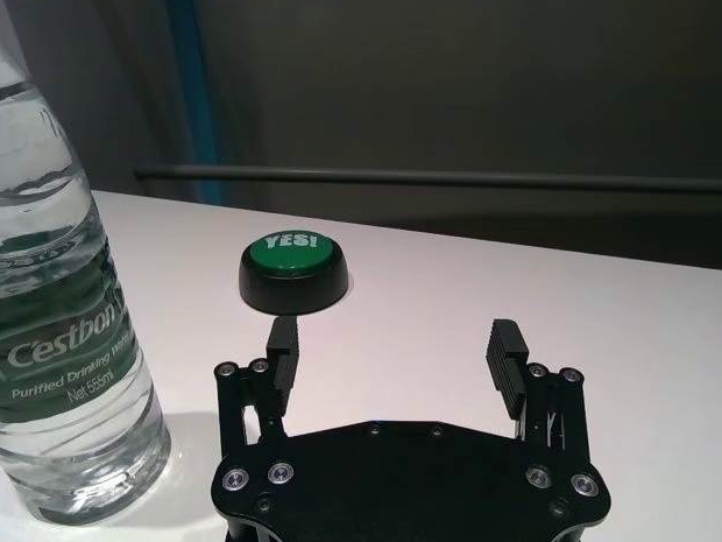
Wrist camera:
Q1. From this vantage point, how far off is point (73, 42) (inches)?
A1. Approx. 24.5 inches.

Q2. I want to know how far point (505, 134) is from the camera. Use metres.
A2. Approx. 0.839 metres.

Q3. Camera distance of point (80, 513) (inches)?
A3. Approx. 8.0 inches.

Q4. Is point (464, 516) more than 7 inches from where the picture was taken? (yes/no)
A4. No.

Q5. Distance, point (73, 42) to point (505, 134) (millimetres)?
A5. Approx. 694 millimetres.

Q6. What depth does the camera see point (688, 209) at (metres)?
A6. Approx. 0.830 metres.

